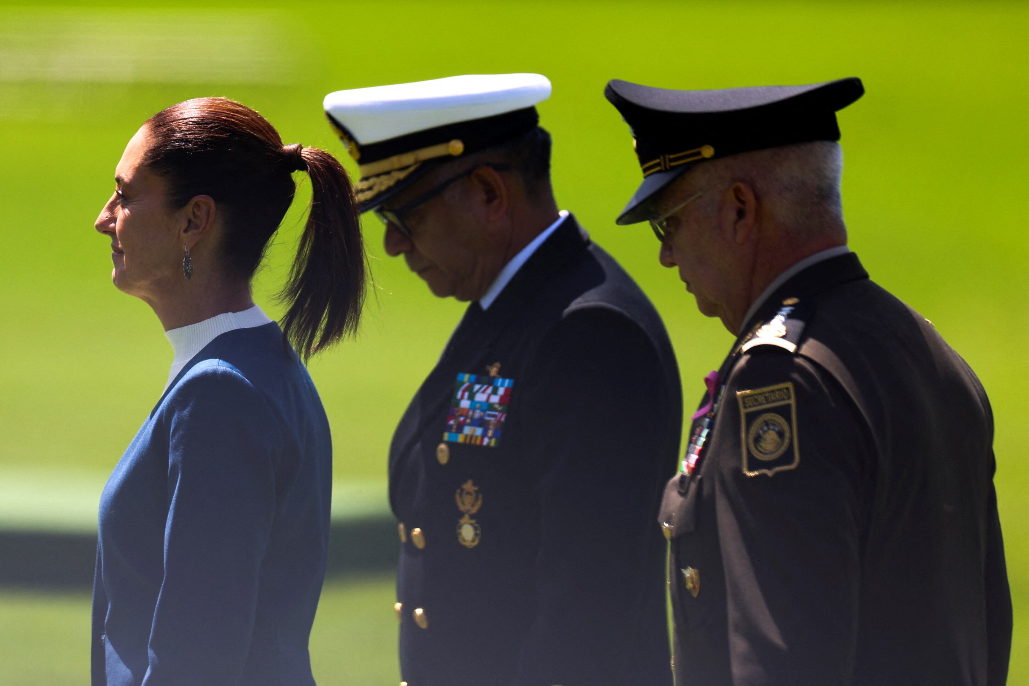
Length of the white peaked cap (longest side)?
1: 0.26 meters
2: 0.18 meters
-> 1
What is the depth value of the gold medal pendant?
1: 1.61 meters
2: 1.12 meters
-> 1
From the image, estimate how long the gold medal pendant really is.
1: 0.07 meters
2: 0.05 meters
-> 1
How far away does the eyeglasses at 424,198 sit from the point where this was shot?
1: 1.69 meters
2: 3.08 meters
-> 1
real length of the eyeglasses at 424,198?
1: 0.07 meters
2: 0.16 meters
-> 2
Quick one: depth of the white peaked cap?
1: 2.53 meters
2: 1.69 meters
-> 2
